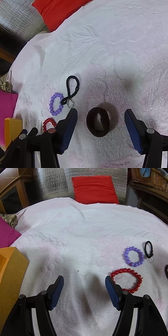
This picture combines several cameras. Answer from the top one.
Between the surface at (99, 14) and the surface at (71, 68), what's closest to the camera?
The surface at (71, 68).
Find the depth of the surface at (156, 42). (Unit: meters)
0.146 m.
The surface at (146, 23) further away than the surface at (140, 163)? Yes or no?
Yes.
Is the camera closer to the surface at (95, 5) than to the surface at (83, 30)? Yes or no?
No.
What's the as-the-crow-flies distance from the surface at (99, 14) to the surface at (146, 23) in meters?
0.182 m.
